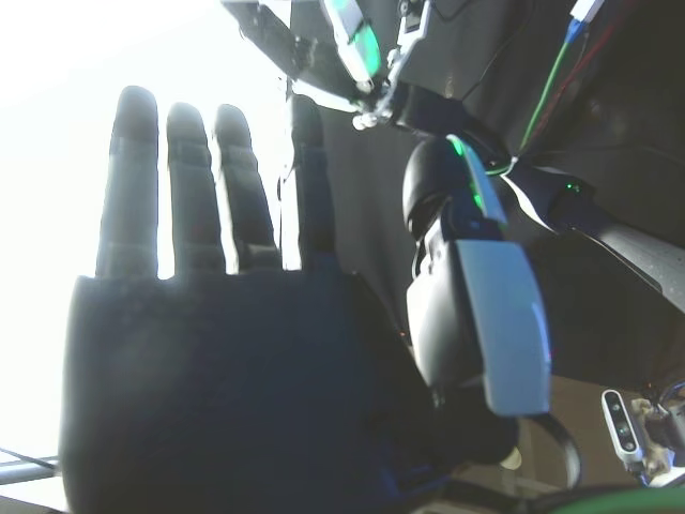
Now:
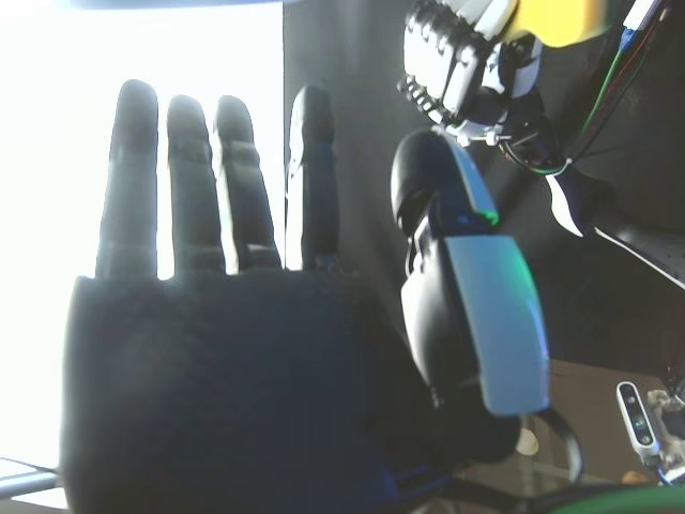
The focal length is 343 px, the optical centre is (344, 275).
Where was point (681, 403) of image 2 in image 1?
[663, 411]
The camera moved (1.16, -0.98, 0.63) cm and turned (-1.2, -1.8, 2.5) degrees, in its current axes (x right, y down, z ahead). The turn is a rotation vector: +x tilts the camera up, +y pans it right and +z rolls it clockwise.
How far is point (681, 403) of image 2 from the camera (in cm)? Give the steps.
Same point in image 1: (663, 411)
Lens distortion: too large to triangulate
Estimated depth ≈ 39.7 cm
